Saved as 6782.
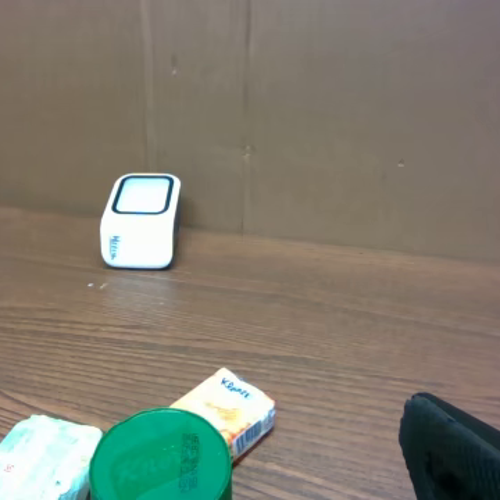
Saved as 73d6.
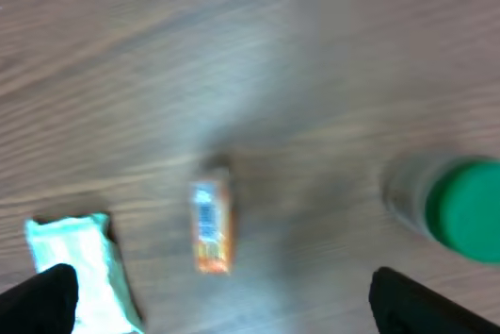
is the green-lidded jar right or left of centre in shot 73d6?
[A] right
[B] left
A
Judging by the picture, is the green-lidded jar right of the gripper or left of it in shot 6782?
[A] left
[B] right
A
